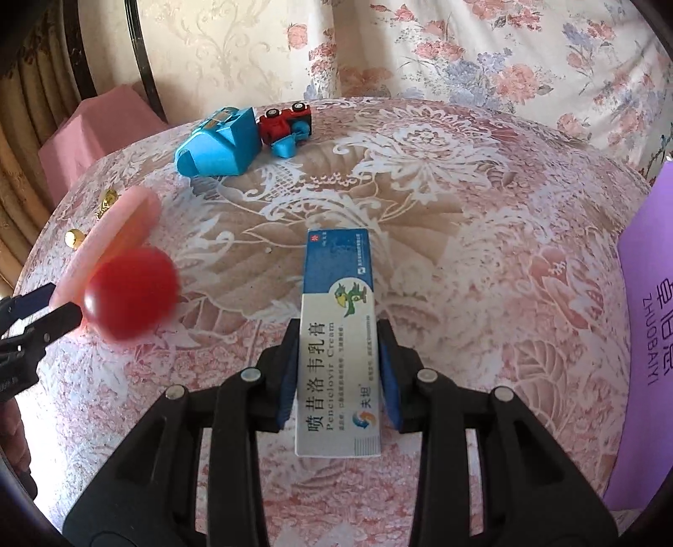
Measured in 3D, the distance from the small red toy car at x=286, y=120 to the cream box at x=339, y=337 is 207 millimeters.
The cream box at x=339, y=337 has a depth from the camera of 104 millimeters.
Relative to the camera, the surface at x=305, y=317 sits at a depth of 109 millimeters.
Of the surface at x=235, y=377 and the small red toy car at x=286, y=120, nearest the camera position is the surface at x=235, y=377.
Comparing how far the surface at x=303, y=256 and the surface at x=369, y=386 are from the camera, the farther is the surface at x=303, y=256.
